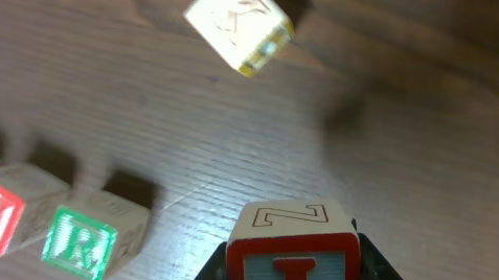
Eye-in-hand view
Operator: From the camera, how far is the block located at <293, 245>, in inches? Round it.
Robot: 3 in
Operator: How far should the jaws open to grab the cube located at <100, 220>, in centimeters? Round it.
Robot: 4 cm
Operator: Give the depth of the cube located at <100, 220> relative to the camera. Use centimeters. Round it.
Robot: 15 cm
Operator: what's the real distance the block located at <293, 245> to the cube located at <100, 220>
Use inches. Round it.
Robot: 4 in
